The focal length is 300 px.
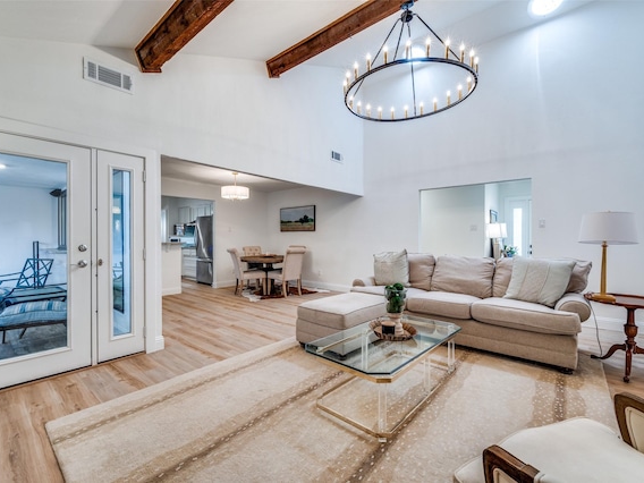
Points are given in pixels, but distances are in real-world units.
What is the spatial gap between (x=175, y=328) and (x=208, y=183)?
141 inches

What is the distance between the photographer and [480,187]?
5.81 m

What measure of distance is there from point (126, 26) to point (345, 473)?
3.56 metres

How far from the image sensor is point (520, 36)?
450cm

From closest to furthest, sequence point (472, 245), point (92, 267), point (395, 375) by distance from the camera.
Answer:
point (395, 375)
point (92, 267)
point (472, 245)

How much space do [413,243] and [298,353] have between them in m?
3.32

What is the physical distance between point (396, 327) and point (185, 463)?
1561 mm

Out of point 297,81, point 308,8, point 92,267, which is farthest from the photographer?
point 297,81

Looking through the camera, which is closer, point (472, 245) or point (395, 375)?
point (395, 375)

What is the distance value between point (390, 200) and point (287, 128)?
238 cm

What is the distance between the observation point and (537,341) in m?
2.74

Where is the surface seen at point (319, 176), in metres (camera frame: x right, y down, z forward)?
(-0.06, -1.10, 5.12)

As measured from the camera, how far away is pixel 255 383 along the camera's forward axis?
7.63 ft

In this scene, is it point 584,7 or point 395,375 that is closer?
point 395,375

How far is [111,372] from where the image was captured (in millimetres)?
2519

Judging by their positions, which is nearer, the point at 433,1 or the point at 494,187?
the point at 433,1

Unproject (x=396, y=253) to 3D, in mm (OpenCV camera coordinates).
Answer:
(1006, 163, 4215)

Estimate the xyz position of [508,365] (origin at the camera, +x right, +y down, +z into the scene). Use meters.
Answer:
(1.64, 1.10, 2.76)

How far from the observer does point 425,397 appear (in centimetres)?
216

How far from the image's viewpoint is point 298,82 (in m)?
4.75

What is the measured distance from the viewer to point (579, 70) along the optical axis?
13.5 ft

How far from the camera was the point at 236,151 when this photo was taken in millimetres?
3744

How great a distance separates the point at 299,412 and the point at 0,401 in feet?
6.91
